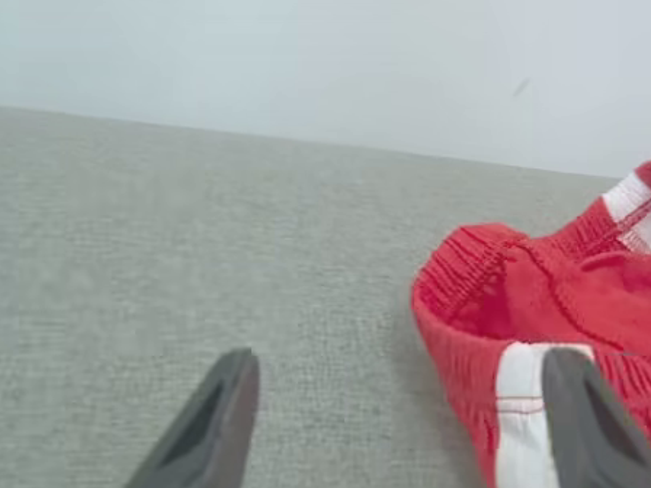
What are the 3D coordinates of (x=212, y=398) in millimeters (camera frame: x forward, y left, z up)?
(96, 15, -21)

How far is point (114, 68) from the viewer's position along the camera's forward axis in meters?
0.49

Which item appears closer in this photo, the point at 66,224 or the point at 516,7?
the point at 66,224

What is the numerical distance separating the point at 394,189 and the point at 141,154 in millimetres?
113

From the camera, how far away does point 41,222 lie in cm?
25.9

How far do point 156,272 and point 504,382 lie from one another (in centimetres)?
12.8

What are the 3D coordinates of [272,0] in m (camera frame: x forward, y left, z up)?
(0.484, 0.033, 0.155)

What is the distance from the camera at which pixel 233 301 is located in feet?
0.77

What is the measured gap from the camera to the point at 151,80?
49.6 centimetres

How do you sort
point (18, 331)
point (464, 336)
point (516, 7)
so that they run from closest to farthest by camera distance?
point (464, 336)
point (18, 331)
point (516, 7)

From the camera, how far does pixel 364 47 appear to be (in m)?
0.51

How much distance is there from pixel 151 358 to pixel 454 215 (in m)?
0.16

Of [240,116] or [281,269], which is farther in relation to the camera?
[240,116]

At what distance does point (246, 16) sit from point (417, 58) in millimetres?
121

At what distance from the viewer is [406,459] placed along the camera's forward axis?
7.25 inches

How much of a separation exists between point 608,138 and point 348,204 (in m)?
0.34

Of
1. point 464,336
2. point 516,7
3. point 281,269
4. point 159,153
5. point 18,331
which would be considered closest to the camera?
point 464,336

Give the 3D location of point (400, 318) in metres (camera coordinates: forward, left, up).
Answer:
(0.238, -0.025, -0.025)

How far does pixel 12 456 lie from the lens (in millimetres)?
170

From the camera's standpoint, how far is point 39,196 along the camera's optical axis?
0.28 meters

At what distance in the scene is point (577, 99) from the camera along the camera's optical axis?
545mm

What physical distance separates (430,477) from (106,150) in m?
0.22
